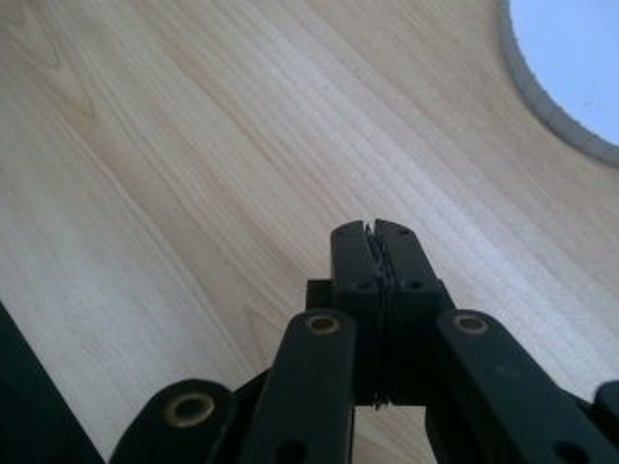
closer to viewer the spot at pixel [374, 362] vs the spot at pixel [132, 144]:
The spot at pixel [374, 362].
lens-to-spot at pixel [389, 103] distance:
0.215 m.
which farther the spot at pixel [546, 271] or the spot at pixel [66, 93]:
The spot at pixel [66, 93].
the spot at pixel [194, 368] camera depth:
0.210 m.
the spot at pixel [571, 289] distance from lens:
0.186 m.
